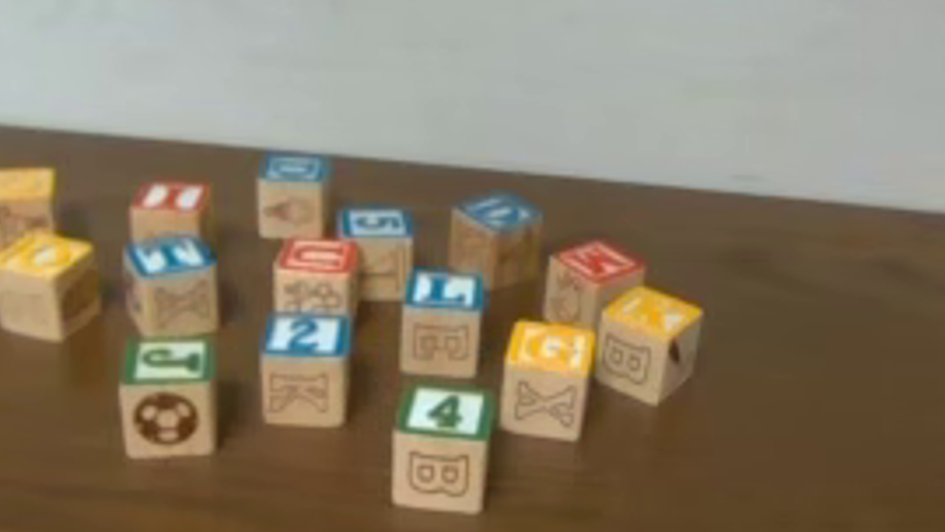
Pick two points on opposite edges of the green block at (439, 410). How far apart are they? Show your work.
Physical size ≈ 3.1 cm
Edges: (402, 406), (495, 418)
Size in pixels = √((495 - 402)² + (418 - 406)²) = 94 px
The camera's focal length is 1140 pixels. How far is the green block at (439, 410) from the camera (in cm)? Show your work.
Depth = focal length · physical size / size in pixels = 1140 · 3.1 / 94 = 37.6 cm
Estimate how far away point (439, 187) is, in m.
0.605
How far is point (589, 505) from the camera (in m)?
0.387
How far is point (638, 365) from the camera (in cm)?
43.6
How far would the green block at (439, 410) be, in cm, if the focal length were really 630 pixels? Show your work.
Depth = focal length · physical size / size in pixels = 630 · 3.1 / 94 = 20.8 cm
